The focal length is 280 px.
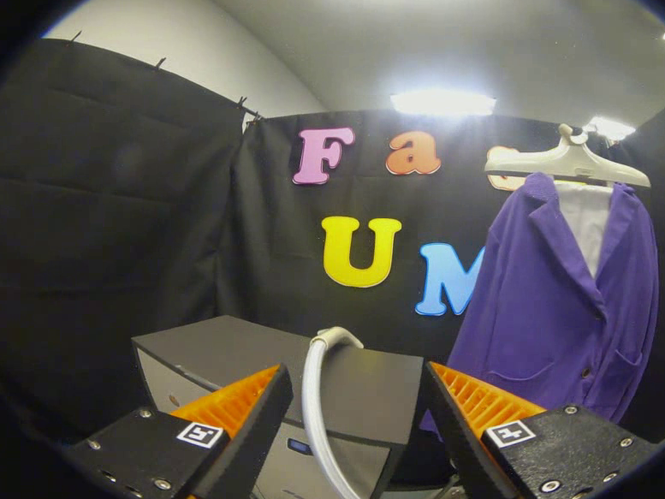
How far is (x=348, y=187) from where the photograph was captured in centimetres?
107.5

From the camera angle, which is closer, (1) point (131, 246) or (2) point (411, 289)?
(1) point (131, 246)

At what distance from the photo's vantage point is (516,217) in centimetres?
38.3

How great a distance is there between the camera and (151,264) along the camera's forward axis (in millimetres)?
818

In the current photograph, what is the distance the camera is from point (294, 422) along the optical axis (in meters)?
0.281

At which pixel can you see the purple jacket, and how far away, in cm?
[563, 307], 31.7 cm

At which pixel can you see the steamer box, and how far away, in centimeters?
[372, 393], 36.7 centimeters

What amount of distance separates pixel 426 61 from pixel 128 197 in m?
2.576

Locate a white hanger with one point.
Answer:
(567, 162)

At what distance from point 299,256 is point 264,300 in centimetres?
23.8

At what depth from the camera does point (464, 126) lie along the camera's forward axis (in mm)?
953

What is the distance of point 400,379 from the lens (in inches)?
16.14

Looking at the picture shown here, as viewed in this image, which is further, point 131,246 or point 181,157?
point 181,157

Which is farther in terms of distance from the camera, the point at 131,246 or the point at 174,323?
the point at 174,323

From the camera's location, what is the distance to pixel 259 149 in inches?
43.94

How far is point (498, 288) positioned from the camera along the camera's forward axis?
381 millimetres

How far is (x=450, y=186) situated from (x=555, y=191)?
0.635 metres

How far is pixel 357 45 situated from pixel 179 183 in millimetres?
2085

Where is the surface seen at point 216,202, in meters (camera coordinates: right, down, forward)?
(-0.468, -0.215, 1.052)

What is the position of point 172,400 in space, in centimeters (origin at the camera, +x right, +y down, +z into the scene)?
(-31.3, 32.6, 39.3)
